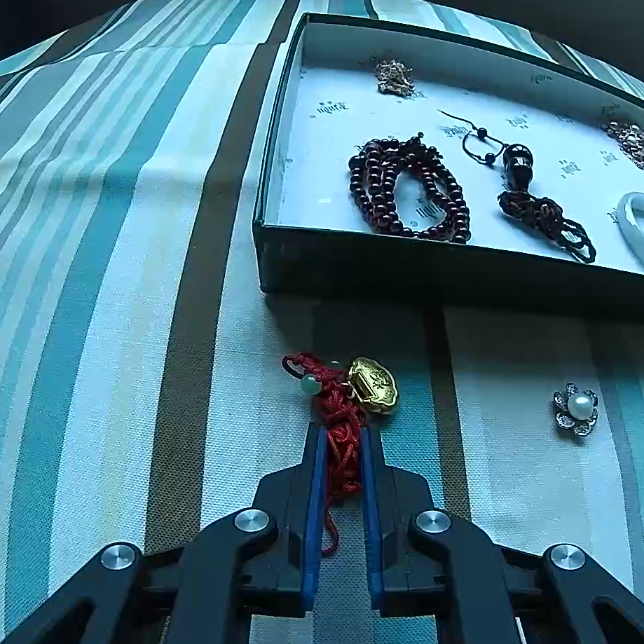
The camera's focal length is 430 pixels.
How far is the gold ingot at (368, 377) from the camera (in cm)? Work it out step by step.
Actual span ~ 2.0 cm
Edges: (358, 357), (386, 413)
Span in pixels = sqrt((386 - 358)**2 + (413 - 357)**2) = 63 px
Depth = focal length * actual span / span in pixels = 430 * 2.0 / 63 = 13.7 cm
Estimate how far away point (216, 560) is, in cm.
6.6
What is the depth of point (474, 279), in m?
0.145
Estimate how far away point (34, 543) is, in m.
0.098
